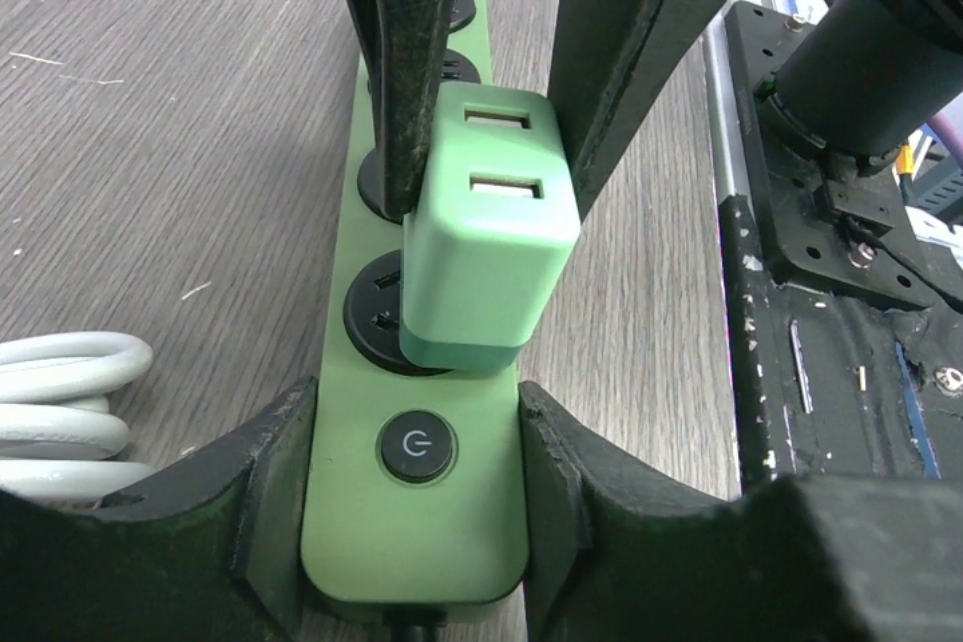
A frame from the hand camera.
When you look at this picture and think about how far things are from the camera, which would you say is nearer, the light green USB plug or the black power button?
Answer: light green USB plug
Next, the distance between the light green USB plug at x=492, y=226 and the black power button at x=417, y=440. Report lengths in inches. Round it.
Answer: 2
